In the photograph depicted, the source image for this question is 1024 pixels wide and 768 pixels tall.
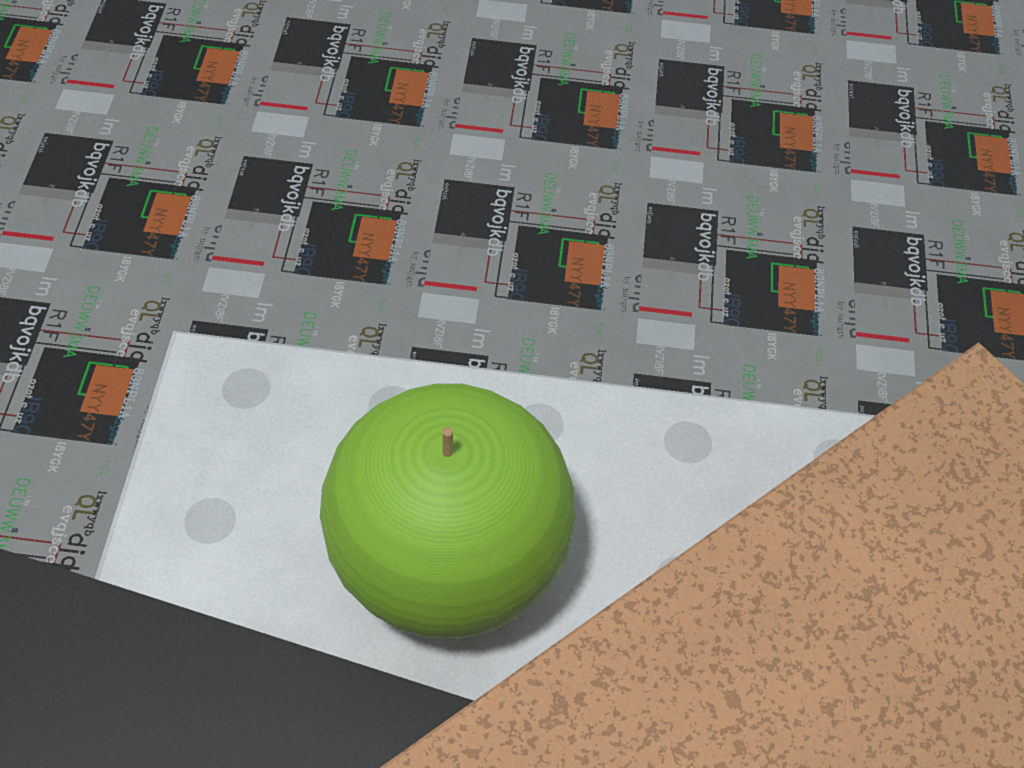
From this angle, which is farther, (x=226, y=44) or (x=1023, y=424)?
(x=226, y=44)

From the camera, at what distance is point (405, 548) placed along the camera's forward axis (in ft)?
0.986

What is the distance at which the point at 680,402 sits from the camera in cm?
38.7

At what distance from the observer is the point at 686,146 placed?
1.264 metres

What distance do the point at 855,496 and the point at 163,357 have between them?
0.909 meters

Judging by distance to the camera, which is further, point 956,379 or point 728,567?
point 956,379

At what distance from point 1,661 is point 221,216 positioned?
2.959ft

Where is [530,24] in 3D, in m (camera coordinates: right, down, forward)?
(0.020, -0.380, 1.348)

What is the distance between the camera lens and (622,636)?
0.264 m

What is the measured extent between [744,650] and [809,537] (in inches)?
1.22

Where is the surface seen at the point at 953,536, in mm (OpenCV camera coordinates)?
(97, 33, 279)

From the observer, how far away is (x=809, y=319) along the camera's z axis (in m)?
1.156

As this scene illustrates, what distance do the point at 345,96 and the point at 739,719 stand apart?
3.633 ft

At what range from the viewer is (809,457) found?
0.379 m

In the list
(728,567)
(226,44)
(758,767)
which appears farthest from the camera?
(226,44)

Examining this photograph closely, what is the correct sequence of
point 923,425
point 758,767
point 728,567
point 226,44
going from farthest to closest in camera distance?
point 226,44, point 923,425, point 728,567, point 758,767

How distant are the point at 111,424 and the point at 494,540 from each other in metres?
0.838

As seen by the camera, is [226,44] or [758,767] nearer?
[758,767]

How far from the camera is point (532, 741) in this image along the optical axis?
0.826 ft

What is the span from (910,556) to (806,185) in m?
1.013

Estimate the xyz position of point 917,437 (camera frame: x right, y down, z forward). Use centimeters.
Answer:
(9.3, 1.2, 29.3)

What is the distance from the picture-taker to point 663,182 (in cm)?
123.7

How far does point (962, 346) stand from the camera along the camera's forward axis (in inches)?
45.15
